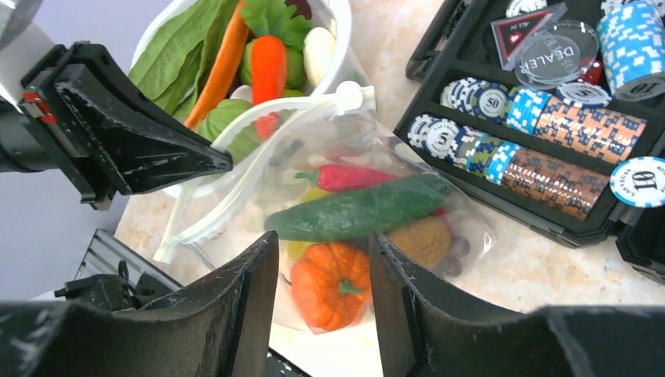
1. Considering only the carrot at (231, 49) and the red pepper at (336, 178), is the carrot in the foreground or the background?
The background
2. To keep the carrot from colliding with the red pepper at (336, 178), which sideways direction in the image should it not be moved, right or left?
Right
3. If the two objects were actually the same size, which would look smaller in the image, the carrot or the cucumber?
The carrot
4. If someone wants the gripper to touch the carrot, which way, right or left, should they move it in the camera's view?
Left
5. Plotting raw top-origin pixel (x, y) centers on a standard y-up chart, which point sits nearer the chart's top, the cucumber or the carrot?
The cucumber
